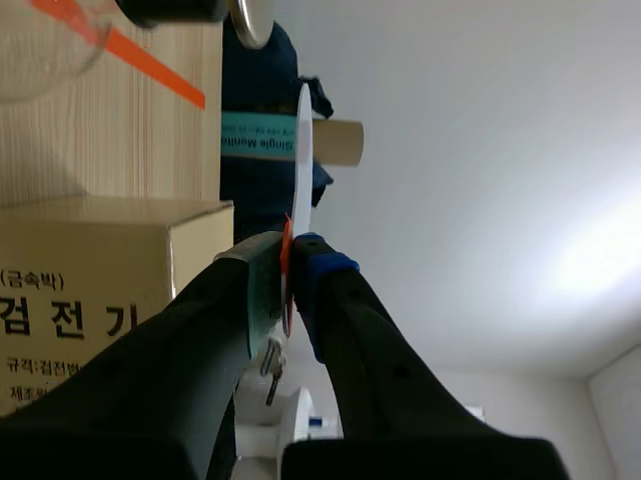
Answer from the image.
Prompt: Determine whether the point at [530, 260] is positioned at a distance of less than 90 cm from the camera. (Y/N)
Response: N

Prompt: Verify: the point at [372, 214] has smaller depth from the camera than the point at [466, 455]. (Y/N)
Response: N

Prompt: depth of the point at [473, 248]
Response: 159 cm

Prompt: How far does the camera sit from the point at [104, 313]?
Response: 19 cm

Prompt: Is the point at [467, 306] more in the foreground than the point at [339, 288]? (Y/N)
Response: N

